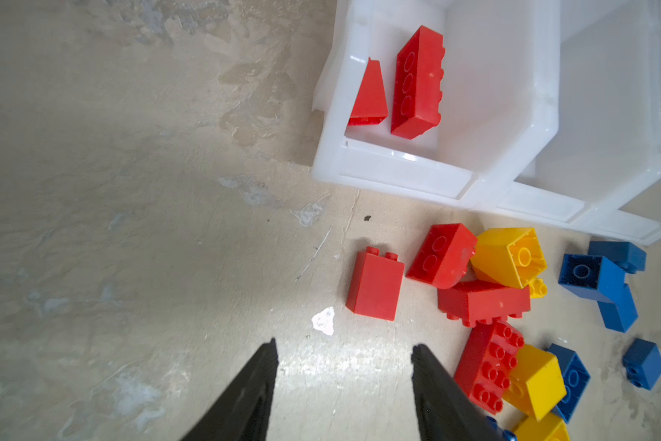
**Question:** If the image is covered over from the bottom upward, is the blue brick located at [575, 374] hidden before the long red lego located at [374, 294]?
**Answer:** yes

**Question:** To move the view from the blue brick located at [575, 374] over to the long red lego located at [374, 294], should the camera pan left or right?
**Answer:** left

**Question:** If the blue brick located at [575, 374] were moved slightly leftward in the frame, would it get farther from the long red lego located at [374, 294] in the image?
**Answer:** no

